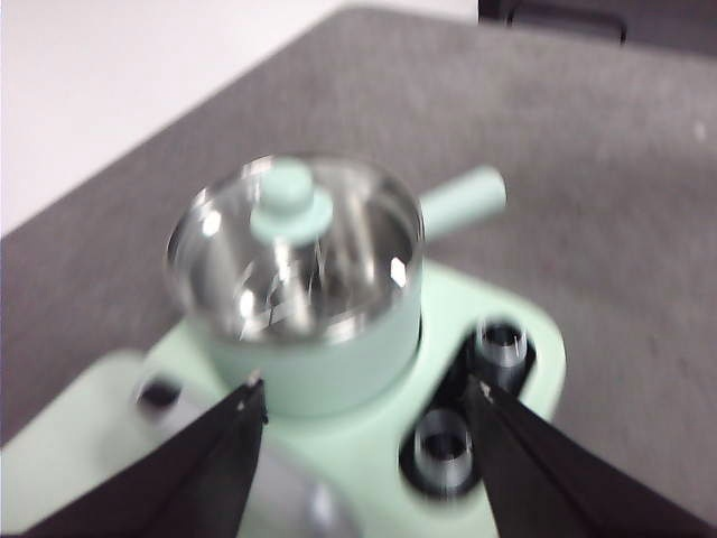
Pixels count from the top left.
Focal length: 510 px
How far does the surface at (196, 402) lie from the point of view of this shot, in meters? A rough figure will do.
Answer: 0.27 m
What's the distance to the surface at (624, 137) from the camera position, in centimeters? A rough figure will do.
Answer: 61 cm
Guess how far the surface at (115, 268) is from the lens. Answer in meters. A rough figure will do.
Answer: 0.52 m
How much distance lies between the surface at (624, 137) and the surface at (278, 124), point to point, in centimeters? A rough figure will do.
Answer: 43 cm
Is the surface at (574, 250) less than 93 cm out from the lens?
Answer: Yes
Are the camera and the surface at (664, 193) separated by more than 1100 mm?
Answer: No
